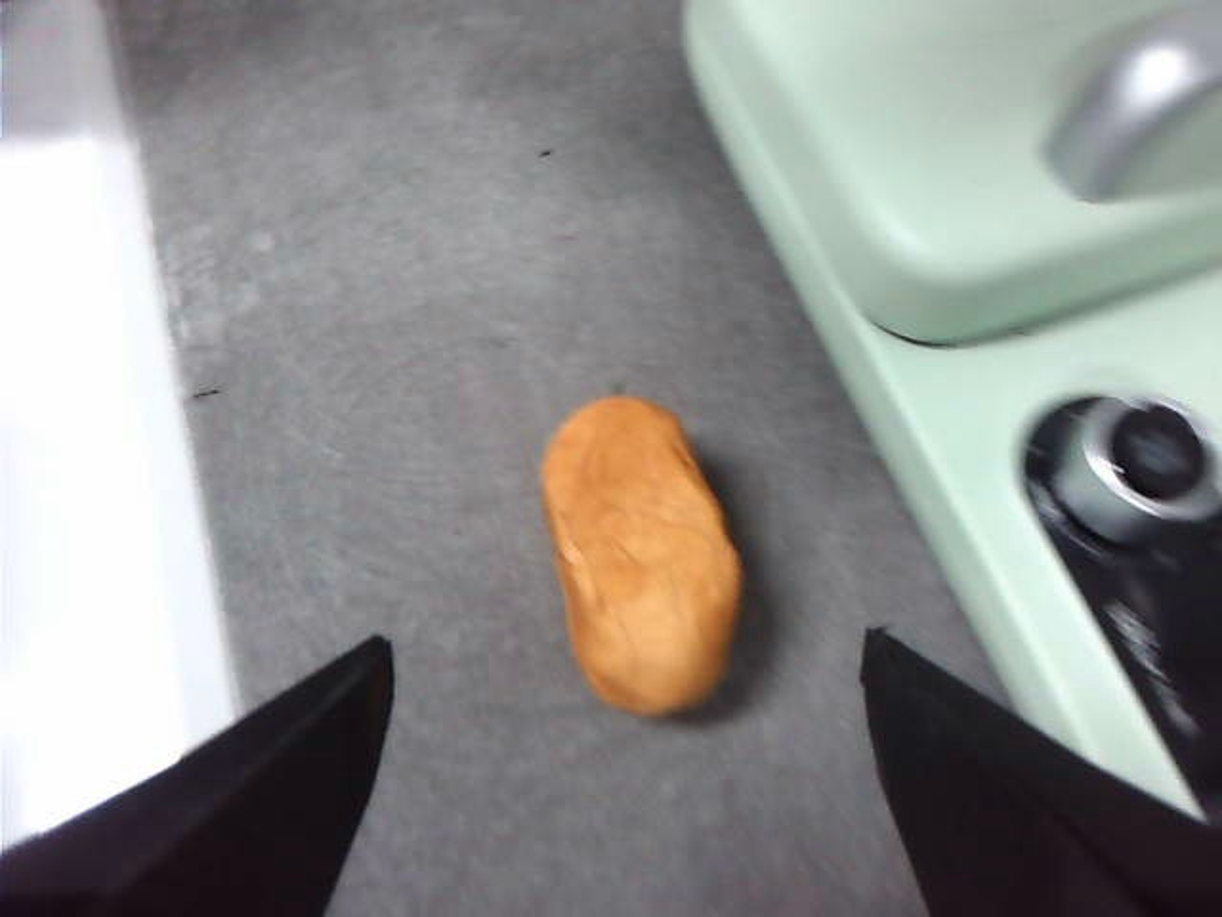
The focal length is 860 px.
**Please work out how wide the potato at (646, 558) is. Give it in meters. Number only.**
0.047

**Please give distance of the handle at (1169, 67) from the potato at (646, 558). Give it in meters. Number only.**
0.171

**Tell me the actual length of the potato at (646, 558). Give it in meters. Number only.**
0.090

